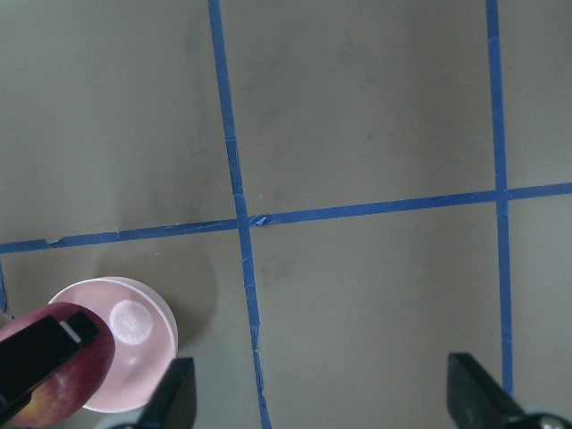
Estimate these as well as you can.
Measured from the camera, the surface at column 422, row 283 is 38 centimetres away.
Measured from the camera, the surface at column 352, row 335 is 39 centimetres away.
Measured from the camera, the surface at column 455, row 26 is 35 centimetres away.
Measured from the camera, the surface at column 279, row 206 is 38 centimetres away.
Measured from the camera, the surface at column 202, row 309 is 40 centimetres away.
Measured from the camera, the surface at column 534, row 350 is 39 centimetres away.
